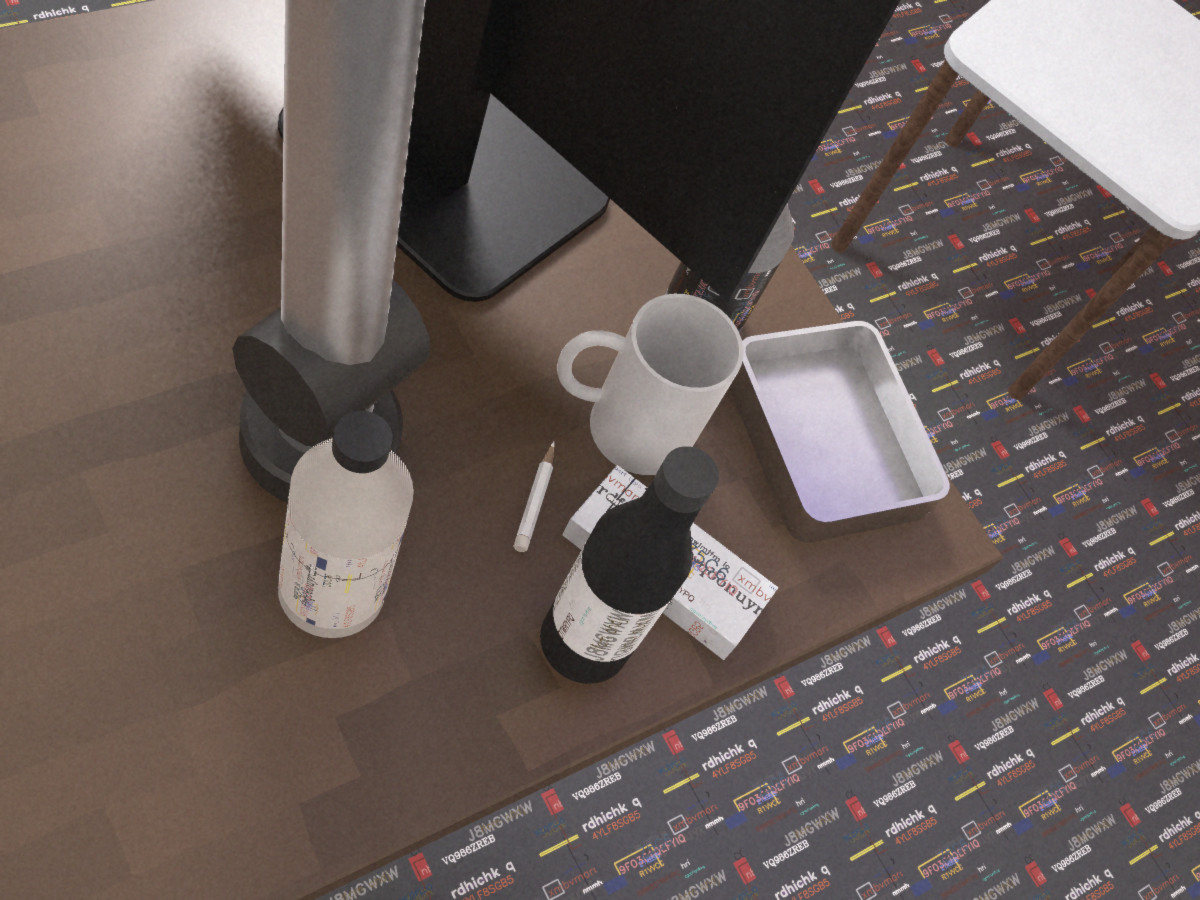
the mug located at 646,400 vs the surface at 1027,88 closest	mug located at 646,400
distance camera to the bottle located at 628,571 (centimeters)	77.0
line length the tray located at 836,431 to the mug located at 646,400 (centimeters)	19.5
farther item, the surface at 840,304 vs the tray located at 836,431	surface at 840,304
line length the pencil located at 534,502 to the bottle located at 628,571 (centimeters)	18.4
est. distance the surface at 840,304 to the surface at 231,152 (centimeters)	143.1
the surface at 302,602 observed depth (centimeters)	83.5
